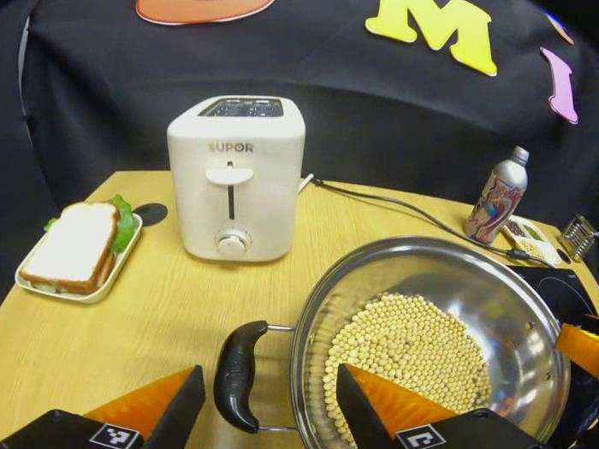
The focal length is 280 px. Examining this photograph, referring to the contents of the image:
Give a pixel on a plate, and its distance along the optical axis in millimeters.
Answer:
(101,292), 185 millimeters

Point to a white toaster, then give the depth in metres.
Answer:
[238,180], 0.193 metres

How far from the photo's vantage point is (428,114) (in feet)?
1.557

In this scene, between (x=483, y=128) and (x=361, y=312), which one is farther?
(x=483, y=128)

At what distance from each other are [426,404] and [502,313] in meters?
0.190

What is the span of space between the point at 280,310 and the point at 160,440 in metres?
0.169

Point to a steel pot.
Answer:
(460,274)

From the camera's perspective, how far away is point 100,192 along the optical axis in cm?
33.6

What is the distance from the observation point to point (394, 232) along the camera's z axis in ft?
1.160

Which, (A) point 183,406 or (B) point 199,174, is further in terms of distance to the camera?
(B) point 199,174

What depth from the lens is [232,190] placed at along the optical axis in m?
0.203

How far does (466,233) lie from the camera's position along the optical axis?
0.382 meters

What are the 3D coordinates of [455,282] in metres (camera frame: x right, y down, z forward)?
(0.155, 0.059, 0.233)

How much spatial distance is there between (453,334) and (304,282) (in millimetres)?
161

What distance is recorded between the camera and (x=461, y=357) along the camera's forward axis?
0.624ft

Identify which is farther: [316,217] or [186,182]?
[316,217]

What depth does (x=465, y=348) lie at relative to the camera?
19.9cm

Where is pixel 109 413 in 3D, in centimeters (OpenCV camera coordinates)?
(-7.6, 8.3, 6.3)

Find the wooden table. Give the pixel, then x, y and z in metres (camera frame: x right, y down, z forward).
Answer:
[118,330], at (-0.149, 0.095, 0.172)

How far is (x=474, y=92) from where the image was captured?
0.436 metres

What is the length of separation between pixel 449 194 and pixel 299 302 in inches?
22.04
